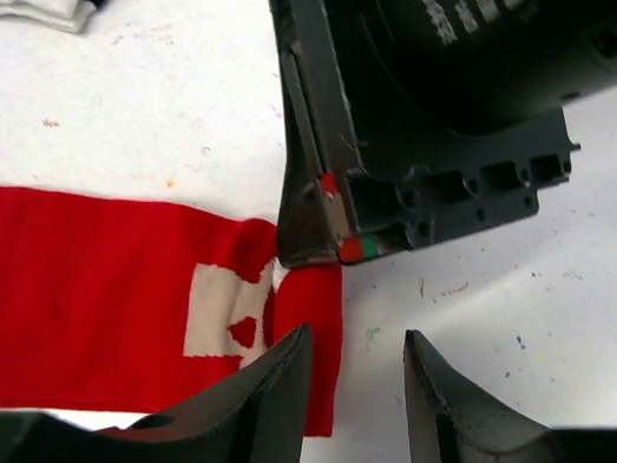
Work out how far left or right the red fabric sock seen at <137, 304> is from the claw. 8.8 cm left
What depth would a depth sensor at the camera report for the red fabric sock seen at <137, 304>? 18.0 cm
